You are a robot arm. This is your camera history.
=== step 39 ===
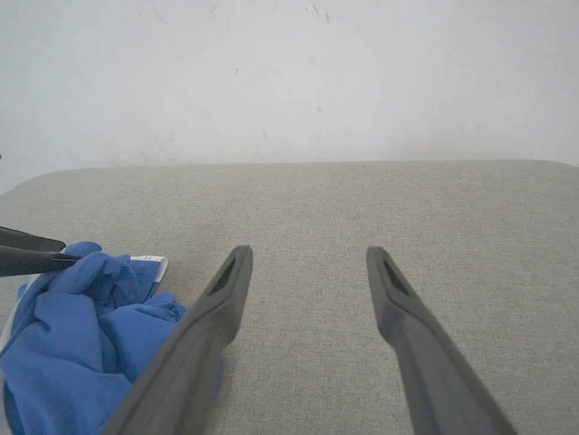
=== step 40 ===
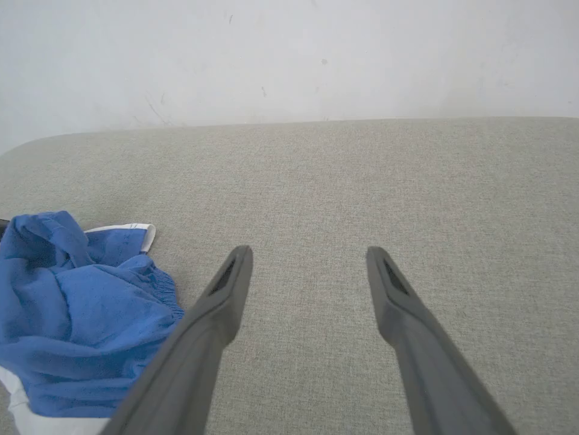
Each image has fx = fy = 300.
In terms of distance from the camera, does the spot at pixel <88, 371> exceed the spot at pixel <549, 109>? Nope.
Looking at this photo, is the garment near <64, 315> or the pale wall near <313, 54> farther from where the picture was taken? The pale wall.
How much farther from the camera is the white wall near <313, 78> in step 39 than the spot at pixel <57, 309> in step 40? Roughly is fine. 0.36 m.
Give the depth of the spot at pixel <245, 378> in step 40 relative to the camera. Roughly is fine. 0.21 m.
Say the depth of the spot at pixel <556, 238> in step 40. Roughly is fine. 0.24 m.
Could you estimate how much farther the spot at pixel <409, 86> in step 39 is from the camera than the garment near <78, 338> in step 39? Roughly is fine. 0.32 m.
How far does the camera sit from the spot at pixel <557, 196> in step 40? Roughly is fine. 0.28 m.
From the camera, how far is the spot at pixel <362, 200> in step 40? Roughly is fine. 0.30 m.
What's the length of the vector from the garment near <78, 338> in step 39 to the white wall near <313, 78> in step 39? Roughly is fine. 0.52 m.
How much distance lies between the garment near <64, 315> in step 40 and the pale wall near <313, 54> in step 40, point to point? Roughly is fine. 0.52 m.
